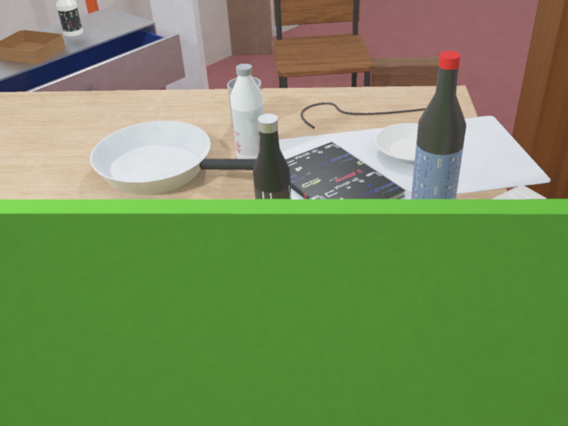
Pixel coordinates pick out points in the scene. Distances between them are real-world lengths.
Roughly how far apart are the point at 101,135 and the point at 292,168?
47.0 cm

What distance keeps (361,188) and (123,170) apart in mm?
487

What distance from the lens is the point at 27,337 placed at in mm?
605

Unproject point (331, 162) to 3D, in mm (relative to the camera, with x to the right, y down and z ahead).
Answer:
(94, -100, 1240)

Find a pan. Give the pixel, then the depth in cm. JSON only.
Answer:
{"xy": [157, 157], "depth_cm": 130.8}

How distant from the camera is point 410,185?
3.894 feet

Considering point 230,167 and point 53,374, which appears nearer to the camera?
point 53,374

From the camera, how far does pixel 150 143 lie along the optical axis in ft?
4.43

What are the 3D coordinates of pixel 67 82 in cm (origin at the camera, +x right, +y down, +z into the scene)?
(-65.9, -39.8, 189.2)

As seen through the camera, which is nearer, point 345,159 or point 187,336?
point 187,336

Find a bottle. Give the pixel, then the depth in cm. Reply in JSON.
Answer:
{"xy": [246, 113], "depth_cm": 121.5}

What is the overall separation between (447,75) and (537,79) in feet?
5.76

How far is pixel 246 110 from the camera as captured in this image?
3.973 ft

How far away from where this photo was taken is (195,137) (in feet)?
4.33

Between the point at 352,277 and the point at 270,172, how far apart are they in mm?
460

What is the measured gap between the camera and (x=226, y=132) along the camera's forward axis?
1390mm

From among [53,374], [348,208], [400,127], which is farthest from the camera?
[400,127]

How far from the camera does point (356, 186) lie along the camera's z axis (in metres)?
1.17

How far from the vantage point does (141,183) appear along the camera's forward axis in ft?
3.82
